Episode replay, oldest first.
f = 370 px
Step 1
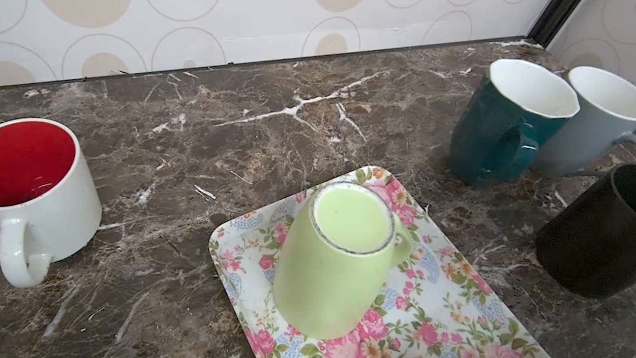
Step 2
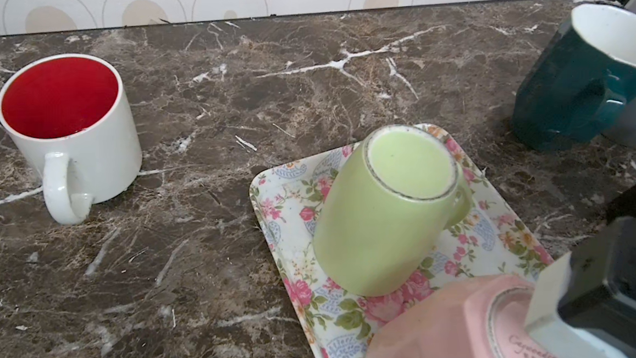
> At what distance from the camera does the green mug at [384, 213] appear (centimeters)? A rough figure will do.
22
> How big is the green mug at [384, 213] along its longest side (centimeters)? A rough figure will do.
12
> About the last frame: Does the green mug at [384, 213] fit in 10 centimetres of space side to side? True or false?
true
